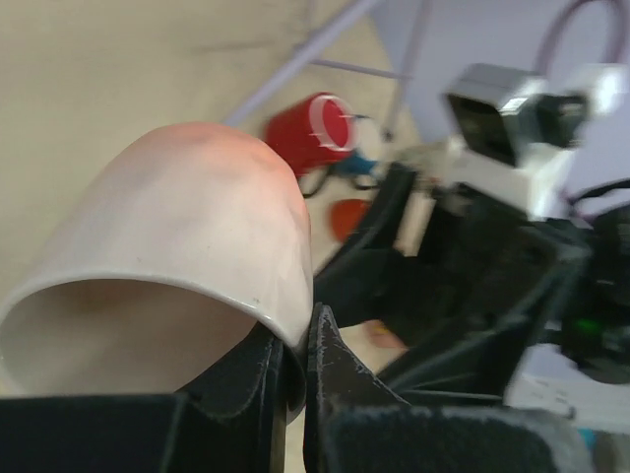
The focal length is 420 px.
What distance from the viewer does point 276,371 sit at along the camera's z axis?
87 mm

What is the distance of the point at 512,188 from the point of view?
7.96 inches

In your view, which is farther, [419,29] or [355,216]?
[419,29]

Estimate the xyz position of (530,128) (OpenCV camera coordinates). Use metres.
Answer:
(0.096, -0.048, 0.187)

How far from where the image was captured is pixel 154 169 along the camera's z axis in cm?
12.2

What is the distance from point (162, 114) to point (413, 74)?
49.7 centimetres

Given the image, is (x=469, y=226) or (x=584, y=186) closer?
(x=469, y=226)

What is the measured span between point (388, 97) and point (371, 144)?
0.208 m

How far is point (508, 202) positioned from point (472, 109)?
0.048 metres

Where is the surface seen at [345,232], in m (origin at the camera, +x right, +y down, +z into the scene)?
(0.042, -0.006, 0.590)

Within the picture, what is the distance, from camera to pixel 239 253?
10.9 cm

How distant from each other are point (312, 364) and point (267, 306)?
2.1 cm

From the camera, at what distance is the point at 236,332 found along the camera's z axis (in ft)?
0.537

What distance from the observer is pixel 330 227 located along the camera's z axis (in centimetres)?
58.9

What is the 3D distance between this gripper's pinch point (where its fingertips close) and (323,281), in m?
0.079

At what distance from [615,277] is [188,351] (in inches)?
8.49

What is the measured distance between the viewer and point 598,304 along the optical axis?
0.251 meters

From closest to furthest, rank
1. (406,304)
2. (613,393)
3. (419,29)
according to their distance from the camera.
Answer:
(406,304), (613,393), (419,29)

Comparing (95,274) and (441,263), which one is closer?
(95,274)

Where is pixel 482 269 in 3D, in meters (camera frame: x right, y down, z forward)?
(0.082, 0.016, 0.205)

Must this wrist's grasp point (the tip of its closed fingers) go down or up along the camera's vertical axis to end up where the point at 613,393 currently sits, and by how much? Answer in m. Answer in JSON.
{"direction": "down", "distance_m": 0.152}

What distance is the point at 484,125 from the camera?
0.633 feet

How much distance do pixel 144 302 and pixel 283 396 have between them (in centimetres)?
8.9

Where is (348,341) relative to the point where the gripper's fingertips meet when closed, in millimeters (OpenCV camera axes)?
(51, 117, 427)

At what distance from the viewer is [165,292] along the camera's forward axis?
167 mm

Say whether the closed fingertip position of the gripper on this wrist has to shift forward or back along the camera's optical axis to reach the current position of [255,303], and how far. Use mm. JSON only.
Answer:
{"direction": "back", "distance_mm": 45}

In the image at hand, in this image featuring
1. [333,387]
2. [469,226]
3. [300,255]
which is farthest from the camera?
[469,226]
